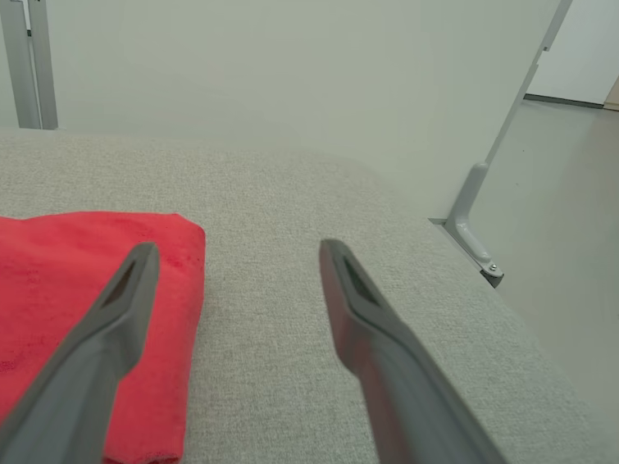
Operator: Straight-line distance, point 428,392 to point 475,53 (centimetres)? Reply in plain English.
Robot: That's roughly 96.2 cm.
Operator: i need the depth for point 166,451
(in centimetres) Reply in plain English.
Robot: Roughly 15.9 cm from the viewpoint.
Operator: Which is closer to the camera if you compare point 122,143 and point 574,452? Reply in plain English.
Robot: Looks like point 574,452.
